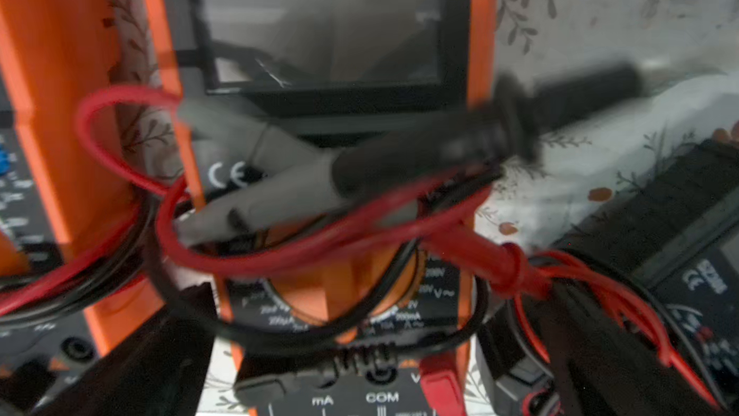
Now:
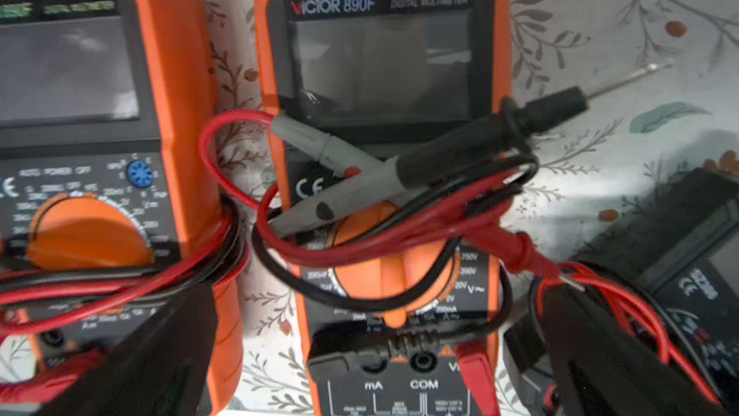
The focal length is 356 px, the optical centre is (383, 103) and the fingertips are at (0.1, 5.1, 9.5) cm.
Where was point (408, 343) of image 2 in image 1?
[359, 360]
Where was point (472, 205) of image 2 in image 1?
[440, 195]
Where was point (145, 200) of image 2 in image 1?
[5, 192]
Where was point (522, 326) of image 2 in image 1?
[497, 325]
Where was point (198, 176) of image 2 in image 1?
[81, 158]
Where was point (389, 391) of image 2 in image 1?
[340, 406]
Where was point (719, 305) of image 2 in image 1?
[727, 299]
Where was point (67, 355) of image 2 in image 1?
out of view
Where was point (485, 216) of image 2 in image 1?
[457, 210]
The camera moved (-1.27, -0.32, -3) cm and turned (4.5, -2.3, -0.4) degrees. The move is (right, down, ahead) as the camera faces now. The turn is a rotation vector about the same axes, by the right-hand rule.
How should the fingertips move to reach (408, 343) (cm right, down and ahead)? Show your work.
Same point in image 1: (359, 360)
Lens distortion: small
Corrected for the turn = (359, 360) rotated by (-4.5, 2.3, 0.4) degrees = (370, 404)
Shift in y = 404 − 343 = 61 px
Pixels from centre = 404 − 103 = 301 px
Depth = (focal length × move down − pixels from centre × move ahead) ÷ shift = (356 × (-0.32) − 301 × (-3)) ÷ 61 = (-113.92 − (-903)) ÷ 61 = 789.08 ÷ 61 = 12.9 cm
Right of the camera ≈ 0.9 cm
Down from the camera ≈ 8.1 cm
Offset = (right, down, depth) − fingertips = (0.9, 8.1, 12.9) − (0.1, 5.1, 9.5) = (0.8, 3.0, 3.4) cm
If I closed now, would that point be between the fingertips? no
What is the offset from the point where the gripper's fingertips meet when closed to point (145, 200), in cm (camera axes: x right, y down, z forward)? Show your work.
Same point in image 1: (5, 192)
Lens distortion: small
Corrected for the turn = (5, 192) rotated by (-4.5, 2.3, 0.4) degrees = (26, 215)
Shift in x = 26 − 145 = -119 px
Pixels from centre = 26 − 383 = -357 px
Depth = (focal length × move right − pixels from centre × move ahead) ÷ shift = (356 × (-1.27) − (-357) × (-3)) ÷ (-119) = (-452.12 − 1071) ÷ (-119) = -1523.12 ÷ (-119) = 12.8 cm
Right of the camera ≈ -8.5 cm
Down from the camera ≈ 3.3 cm
Offset = (right, down, depth) − fingertips = (-8.5, 3.3, 12.8) − (0.1, 5.1, 9.5) = (-8.6, -1.8, 3.3) cm
If I closed now, would that point be between the fingertips? no
